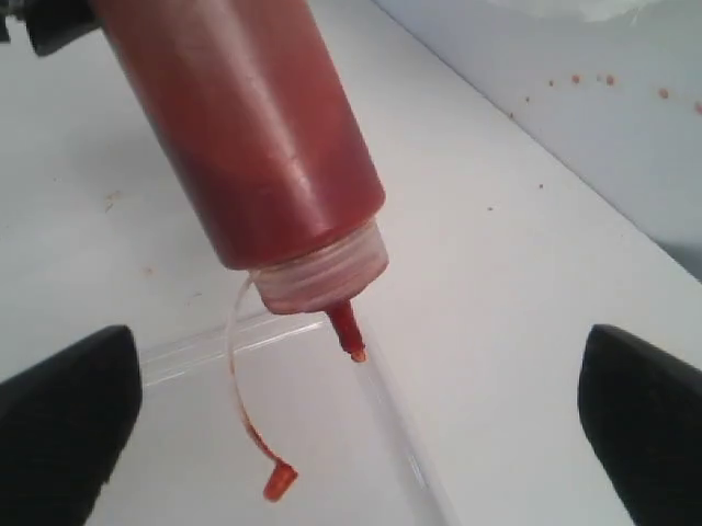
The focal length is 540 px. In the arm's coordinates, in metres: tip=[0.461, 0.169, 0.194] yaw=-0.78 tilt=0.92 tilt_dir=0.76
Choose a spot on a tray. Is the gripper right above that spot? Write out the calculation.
Tray: at (330, 449)
Going straight down, the gripper lands at: (329, 504)
Error right in the picture ≈ 0.000 m
Error up in the picture ≈ 0.028 m
Picture right, in the arm's axes = (cos(yaw), sin(yaw)) = (cos(-0.78), sin(-0.78)) = (0.711, -0.703)
Picture up, in the arm's axes = (-sin(yaw), cos(yaw)) = (0.703, 0.711)
Move = error right × picture right + error up × picture up = 0.000 × (0.711, -0.703) + 0.028 × (0.703, 0.711) = (0.020, 0.020) m
Target = tip + move = (0.461, 0.169) + (0.020, 0.020) = (0.481, 0.189) m
Distance to move = √(0.020² + 0.020²) = 0.028 m
Lined up (within 0.02 m)? 0.028 ≥ 0.02, so no
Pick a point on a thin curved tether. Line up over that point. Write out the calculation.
Thin curved tether: at (233, 374)
Going straight down, the gripper lands at: (329, 504)
Error right in the picture ≈ -0.060 m
Error up in the picture ≈ 0.071 m
Picture right, in the arm's axes = (cos(yaw), sin(yaw)) = (cos(-0.78), sin(-0.78)) = (0.711, -0.703)
Picture up, in the arm's axes = (-sin(yaw), cos(yaw)) = (0.703, 0.711)
Move = error right × picture right + error up × picture up = -0.060 × (0.711, -0.703) + 0.071 × (0.703, 0.711) = (0.007, 0.093) m
Target = tip + move = (0.461, 0.169) + (0.007, 0.093) = (0.468, 0.262) m
Distance to move = √(0.007² + 0.093²) = 0.093 m
Already lined up (within 0.02 m)? 0.093 ≥ 0.02, so no
